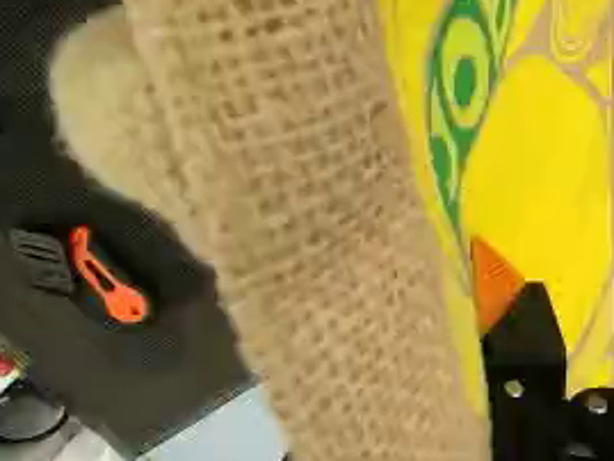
Which object lies further away from the lens, pixel (147,425) or pixel (270,457)?
[A] pixel (270,457)
[B] pixel (147,425)
Answer: A
Give the depth of pixel (14,39) relative to the camera.
[A] 208.3 cm
[B] 419.5 cm
[C] 51.4 cm
[D] 103.5 cm
Answer: C
What's the range from the camera to pixel (35,158)?
[A] 164.1 cm
[B] 55.9 cm
[C] 114.6 cm
[D] 80.0 cm
Answer: B
What's the additional depth of pixel (259,459) compared with pixel (147,290)?
[A] 317.7 cm
[B] 96.1 cm
[C] 174.8 cm
[D] 52.9 cm
Answer: B
Estimate how far from the lens pixel (67,286) is.
[A] 107.8 cm
[B] 59.7 cm
Answer: B
How far does pixel (14,39) sit from pixel (147,425)?
[A] 40.8 cm
[B] 69.5 cm
Answer: A
